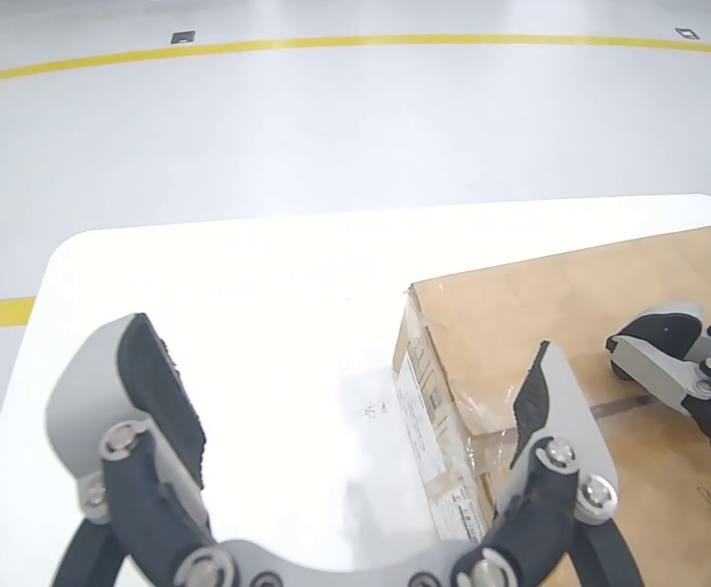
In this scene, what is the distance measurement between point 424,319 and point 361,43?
7.014ft

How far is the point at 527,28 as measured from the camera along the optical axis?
214.7cm

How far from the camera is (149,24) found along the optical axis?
201.6 centimetres

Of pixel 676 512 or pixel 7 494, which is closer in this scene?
pixel 676 512

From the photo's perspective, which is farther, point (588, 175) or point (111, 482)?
point (588, 175)

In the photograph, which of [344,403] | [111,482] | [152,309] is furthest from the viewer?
[152,309]

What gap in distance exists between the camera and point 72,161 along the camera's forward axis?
1471 millimetres

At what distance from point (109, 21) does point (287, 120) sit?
1352 millimetres

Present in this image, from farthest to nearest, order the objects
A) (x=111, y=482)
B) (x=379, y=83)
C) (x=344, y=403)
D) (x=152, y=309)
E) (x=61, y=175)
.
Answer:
(x=379, y=83)
(x=61, y=175)
(x=152, y=309)
(x=344, y=403)
(x=111, y=482)

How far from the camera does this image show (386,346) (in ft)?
1.419

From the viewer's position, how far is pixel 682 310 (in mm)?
214

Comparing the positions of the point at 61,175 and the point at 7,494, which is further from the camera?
the point at 61,175

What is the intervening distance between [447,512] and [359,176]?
134.1 cm

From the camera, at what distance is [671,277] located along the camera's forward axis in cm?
28.9

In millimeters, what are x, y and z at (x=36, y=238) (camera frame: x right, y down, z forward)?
(-1113, -196, 1271)

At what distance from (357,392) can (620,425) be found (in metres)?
0.243

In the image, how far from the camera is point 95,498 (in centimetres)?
7.5

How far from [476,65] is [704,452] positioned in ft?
7.012

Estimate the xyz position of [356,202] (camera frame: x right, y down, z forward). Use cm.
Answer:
(0.3, -32.8, 140.3)

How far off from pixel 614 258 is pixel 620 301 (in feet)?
0.136

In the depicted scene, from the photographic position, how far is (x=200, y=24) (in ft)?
6.664

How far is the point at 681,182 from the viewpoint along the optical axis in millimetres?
1536

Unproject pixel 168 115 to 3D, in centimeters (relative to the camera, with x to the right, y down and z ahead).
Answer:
(-80.1, -76.0, 162.8)
